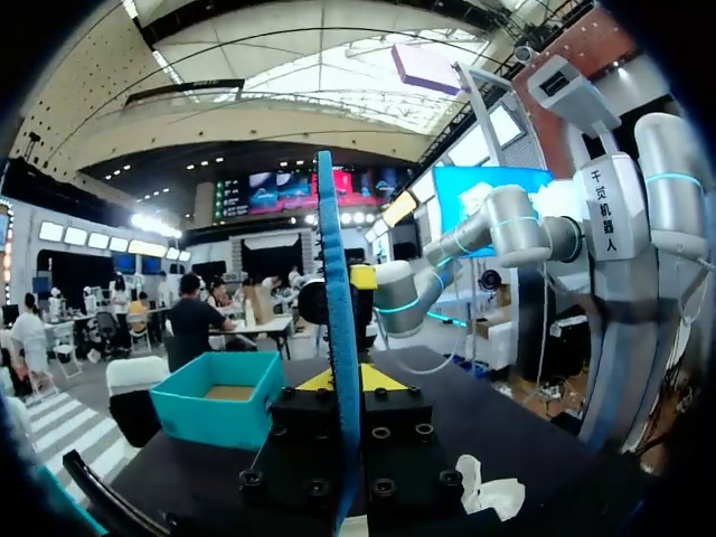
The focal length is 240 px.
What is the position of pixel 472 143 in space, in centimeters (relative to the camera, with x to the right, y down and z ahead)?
(189.4, -211.5, 307.2)

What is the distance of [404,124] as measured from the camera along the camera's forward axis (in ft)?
16.152

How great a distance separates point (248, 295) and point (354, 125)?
16.059ft

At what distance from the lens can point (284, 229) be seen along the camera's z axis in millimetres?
6308

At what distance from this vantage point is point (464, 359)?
217.6cm

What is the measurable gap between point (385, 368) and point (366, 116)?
567.1 centimetres

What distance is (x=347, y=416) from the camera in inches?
2.72

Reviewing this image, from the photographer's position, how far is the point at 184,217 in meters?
5.636

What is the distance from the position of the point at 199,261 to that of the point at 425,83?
692.1 centimetres

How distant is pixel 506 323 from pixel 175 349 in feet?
9.102

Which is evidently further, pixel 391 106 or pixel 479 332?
pixel 391 106

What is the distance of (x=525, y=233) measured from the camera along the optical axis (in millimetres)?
394

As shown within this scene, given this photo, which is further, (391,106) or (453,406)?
(391,106)

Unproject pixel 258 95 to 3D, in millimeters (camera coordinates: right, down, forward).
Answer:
(-2207, -4079, 3924)

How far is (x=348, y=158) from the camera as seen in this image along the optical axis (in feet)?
19.737

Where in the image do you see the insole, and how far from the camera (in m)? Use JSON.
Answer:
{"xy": [339, 326], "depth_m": 0.074}

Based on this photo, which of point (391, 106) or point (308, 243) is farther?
point (308, 243)

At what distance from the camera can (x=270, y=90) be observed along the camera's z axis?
12.778 ft
